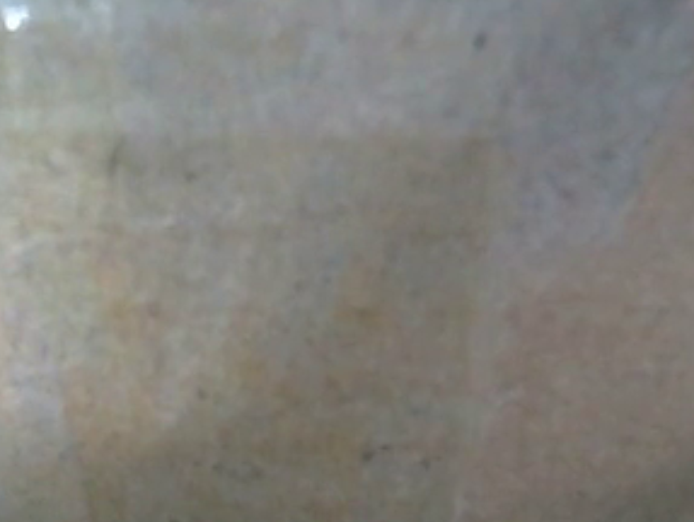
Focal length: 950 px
### the depth at the surface at (509,199) in centimeters?
~4.6 centimetres.

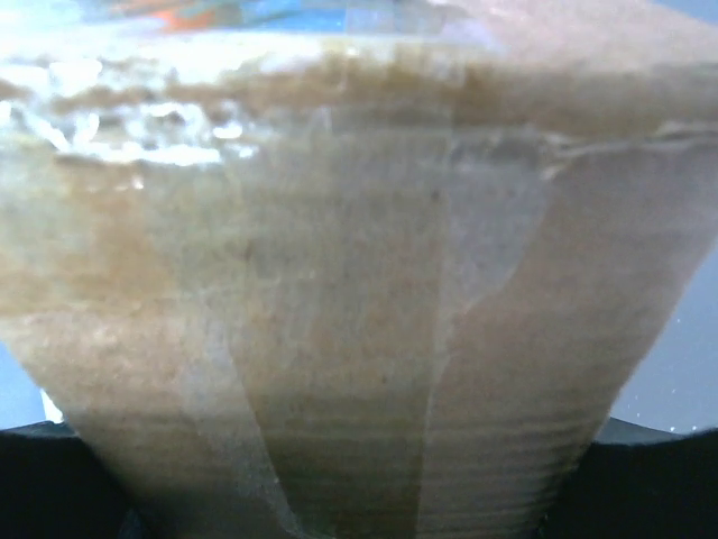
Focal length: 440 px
### the depth at the surface at (671,390) in centimeters?
~30.8 centimetres.

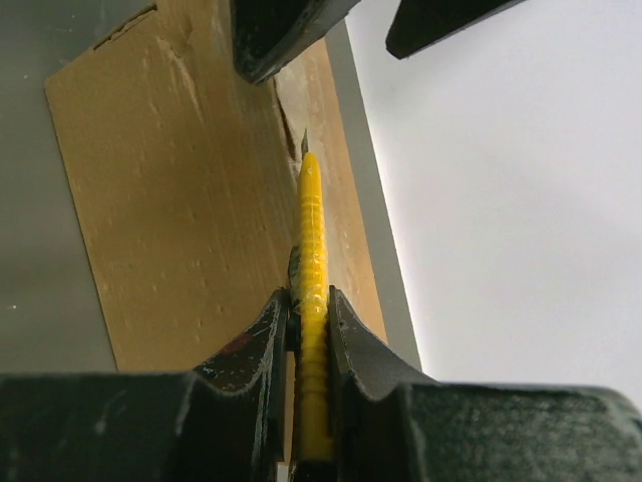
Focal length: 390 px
### the depth at the surface at (303,98) in centimeters?
~19.4 centimetres.

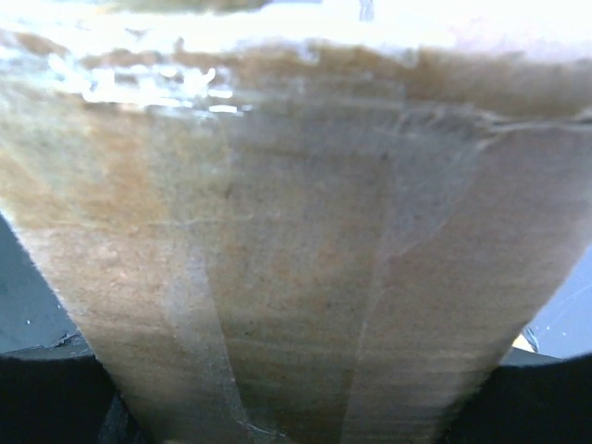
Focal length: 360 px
### the depth at the surface at (170,152) in centimeters?
~3.5 centimetres.

